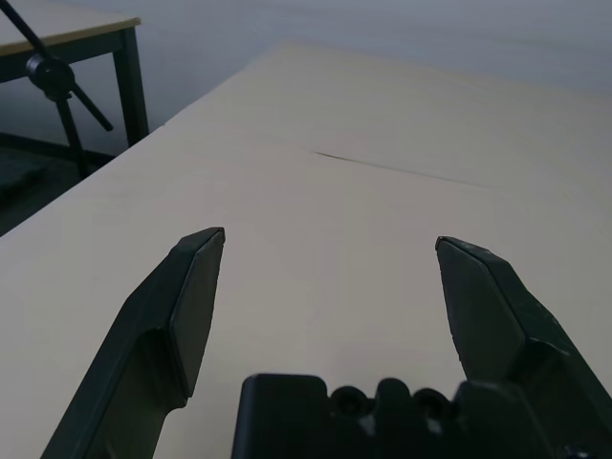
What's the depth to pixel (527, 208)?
361 mm
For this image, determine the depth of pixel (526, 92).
710 mm
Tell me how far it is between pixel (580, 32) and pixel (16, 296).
1392 mm
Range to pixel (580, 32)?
1050 mm
